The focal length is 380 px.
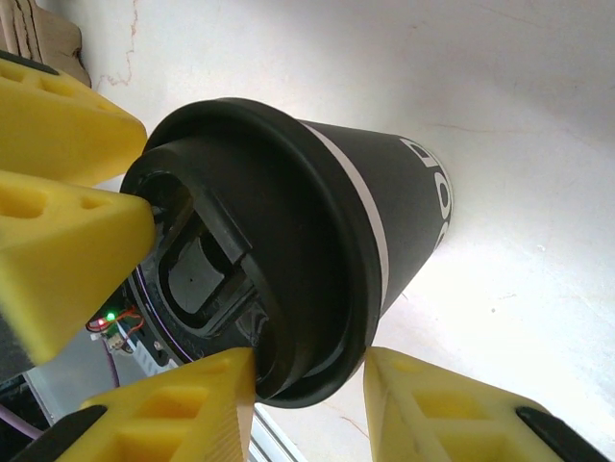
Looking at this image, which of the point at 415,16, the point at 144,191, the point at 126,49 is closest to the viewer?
the point at 144,191

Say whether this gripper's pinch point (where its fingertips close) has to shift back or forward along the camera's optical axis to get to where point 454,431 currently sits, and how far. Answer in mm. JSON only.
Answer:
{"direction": "back", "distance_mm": 36}

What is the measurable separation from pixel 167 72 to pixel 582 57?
10.28 inches

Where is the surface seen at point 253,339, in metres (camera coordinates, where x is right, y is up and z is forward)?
(-0.013, -0.026, 0.091)

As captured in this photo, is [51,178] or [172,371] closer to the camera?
[172,371]

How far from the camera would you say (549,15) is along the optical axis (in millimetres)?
141

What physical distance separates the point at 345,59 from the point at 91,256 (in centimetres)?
16.2

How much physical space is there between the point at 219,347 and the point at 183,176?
0.046 metres

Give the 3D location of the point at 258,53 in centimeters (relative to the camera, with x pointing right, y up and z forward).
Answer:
(-2.9, 10.8, 22.9)

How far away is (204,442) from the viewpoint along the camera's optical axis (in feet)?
0.181

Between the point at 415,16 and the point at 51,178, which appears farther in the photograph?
the point at 415,16

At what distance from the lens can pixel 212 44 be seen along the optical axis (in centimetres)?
25.1

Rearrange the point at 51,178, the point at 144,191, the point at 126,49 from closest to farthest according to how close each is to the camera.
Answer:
the point at 144,191
the point at 51,178
the point at 126,49

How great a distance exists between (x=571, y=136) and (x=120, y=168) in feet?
0.552

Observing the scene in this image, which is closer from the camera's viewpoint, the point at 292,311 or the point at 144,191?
the point at 292,311

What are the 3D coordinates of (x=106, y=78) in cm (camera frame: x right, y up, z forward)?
(-18.2, 13.9, 34.1)

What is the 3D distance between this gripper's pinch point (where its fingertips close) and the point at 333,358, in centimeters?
0.7

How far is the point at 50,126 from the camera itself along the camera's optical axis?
0.372ft

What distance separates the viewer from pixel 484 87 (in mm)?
159

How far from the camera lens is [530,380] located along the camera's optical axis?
172 mm

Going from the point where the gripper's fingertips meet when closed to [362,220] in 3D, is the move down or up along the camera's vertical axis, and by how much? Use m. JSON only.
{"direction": "up", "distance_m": 0.036}

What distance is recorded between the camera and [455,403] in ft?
0.234

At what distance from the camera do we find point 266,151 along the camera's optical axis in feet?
0.299

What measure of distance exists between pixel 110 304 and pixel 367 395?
0.356 meters

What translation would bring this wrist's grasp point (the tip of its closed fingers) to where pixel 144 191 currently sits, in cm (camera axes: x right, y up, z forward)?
(-4.4, 4.4, 0.7)

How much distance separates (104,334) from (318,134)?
1.299 ft

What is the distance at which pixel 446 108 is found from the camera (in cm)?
17.0
